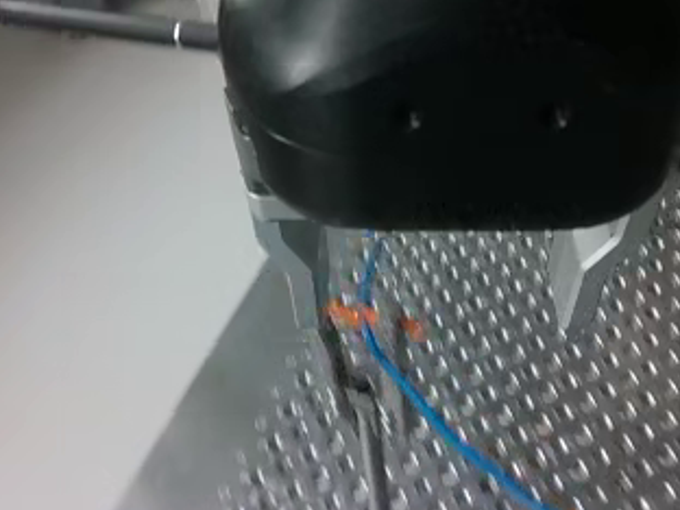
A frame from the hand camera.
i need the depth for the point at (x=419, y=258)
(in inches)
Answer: It's about 16.8 inches away.
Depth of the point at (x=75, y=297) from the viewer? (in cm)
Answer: Looks like 43.9 centimeters.
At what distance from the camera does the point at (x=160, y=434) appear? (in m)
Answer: Roughly 0.357 meters from the viewpoint.
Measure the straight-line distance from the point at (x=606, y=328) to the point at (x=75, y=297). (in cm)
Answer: The distance is about 32.9 centimeters.
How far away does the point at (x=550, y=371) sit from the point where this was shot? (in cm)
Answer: Around 35.5 centimeters.
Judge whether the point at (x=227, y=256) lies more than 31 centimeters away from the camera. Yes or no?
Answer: Yes.
